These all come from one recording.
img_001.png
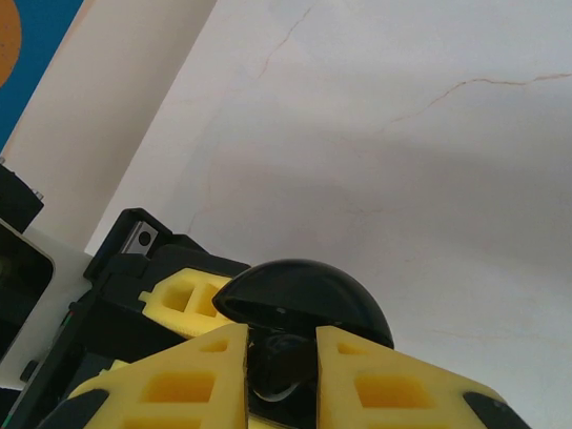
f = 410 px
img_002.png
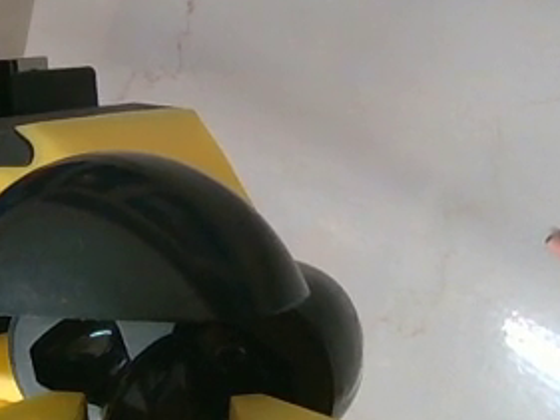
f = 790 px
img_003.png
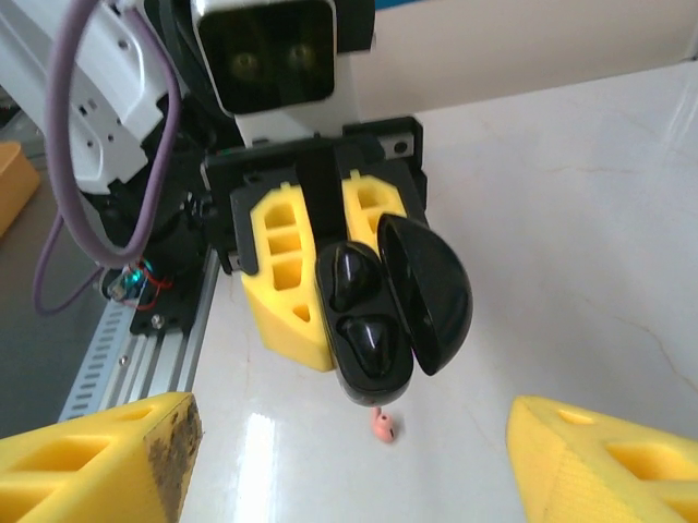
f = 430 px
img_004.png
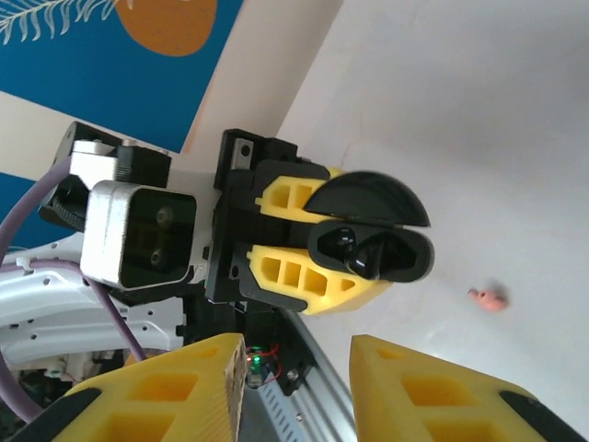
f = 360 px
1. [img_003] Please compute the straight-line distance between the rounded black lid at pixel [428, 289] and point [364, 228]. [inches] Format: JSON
{"value_in": 1.8}
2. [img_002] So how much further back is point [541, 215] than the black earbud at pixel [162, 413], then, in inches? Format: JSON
{"value_in": 8.7}
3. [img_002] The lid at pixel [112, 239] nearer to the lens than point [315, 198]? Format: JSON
{"value": true}
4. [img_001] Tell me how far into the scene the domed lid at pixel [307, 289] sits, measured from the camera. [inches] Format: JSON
{"value_in": 3.9}
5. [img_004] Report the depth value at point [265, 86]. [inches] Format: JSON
{"value_in": 26.8}
